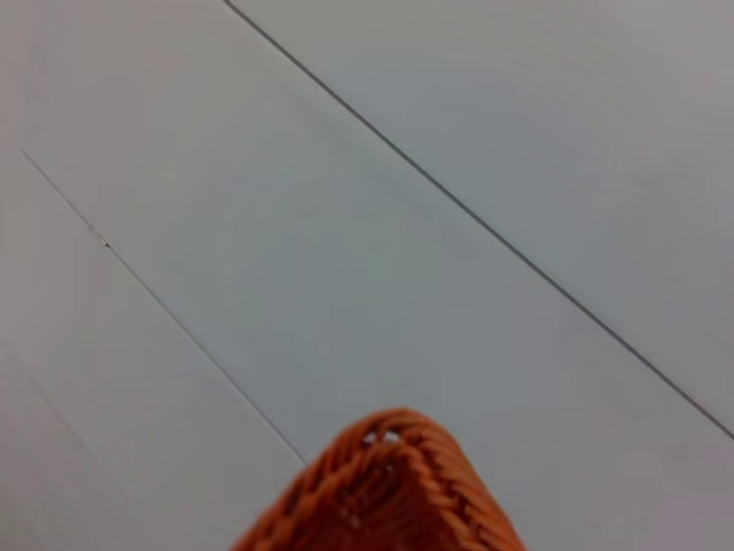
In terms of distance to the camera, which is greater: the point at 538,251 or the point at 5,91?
The point at 5,91
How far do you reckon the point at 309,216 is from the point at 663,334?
32.1 cm
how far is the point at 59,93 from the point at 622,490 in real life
71.2 cm
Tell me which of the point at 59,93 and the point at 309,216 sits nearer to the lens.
The point at 309,216
